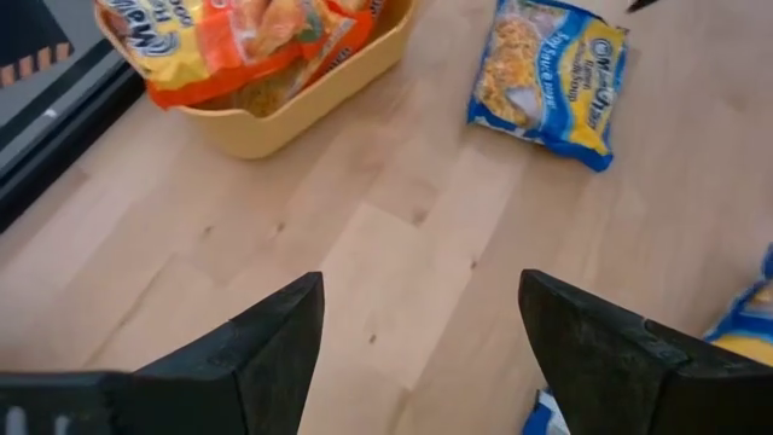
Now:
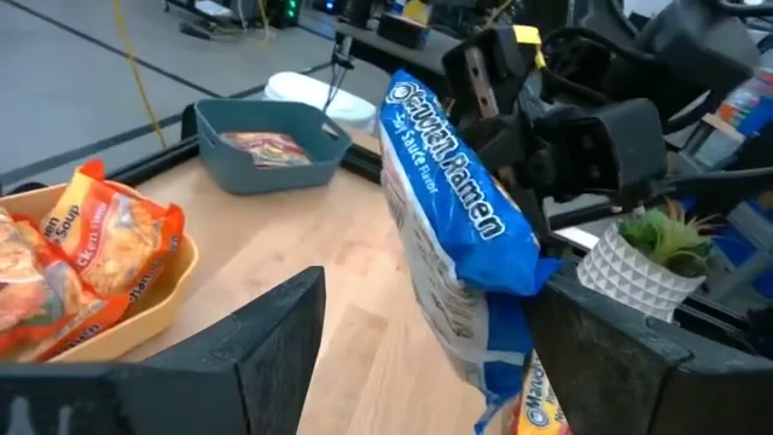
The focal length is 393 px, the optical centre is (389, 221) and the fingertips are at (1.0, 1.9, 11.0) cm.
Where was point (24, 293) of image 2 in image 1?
[289, 6]
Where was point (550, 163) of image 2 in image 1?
out of view
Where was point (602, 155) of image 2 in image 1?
out of view
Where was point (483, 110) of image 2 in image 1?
out of view
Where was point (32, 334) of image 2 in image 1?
[303, 50]
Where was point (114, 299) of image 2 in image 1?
[359, 17]
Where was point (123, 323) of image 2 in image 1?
[367, 47]
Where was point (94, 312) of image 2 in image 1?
[345, 31]
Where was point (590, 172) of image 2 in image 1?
out of view
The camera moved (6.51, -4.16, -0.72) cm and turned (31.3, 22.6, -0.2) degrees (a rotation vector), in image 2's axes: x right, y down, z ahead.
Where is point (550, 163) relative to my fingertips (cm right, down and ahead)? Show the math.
In image 1: out of view, so can't triangulate
Depth ≈ 24.8 cm
Right of the camera = (x - centre x) × depth / focal length = (550 - 389) × 24.8 / 393 = 10.2 cm
Down from the camera = (y - centre y) × depth / focal length = (163 - 221) × 24.8 / 393 = -3.7 cm
From the fingertips = (right, down, depth) - fingertips = (10.2, -3.7, 24.8) - (1.0, 1.9, 11.0) = (9.2, -5.6, 13.8) cm
Would closing now pinch that exact spot? no
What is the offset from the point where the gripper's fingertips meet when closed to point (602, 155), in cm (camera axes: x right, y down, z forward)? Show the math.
In image 1: out of view, so can't triangulate
Depth ≈ 22.0 cm
Right of the camera = (x - centre x) × depth / focal length = (602 - 389) × 22.0 / 393 = 11.9 cm
Down from the camera = (y - centre y) × depth / focal length = (155 - 221) × 22.0 / 393 = -3.7 cm
From the fingertips = (right, down, depth) - fingertips = (11.9, -3.7, 22.0) - (1.0, 1.9, 11.0) = (10.9, -5.6, 11.0) cm
Would closing now pinch that exact spot? no
